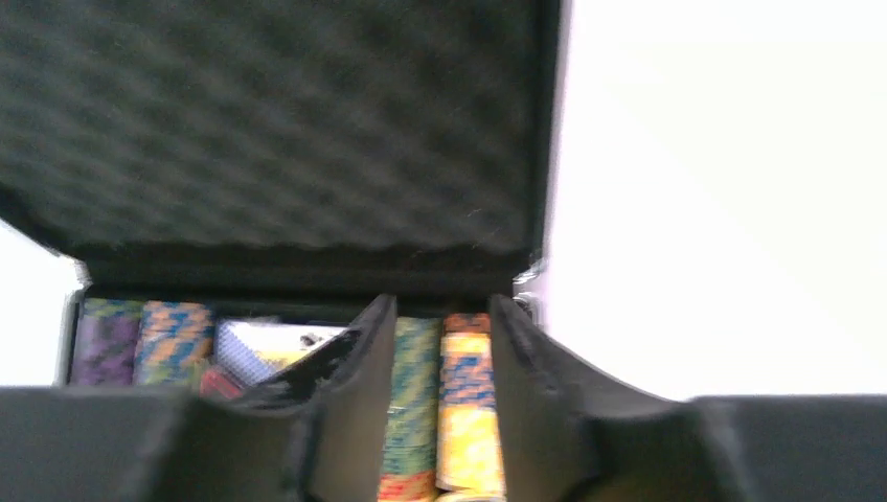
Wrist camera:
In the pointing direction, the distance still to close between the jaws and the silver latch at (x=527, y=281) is 6 cm.
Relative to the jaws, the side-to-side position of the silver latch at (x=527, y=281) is 4 cm to the right.
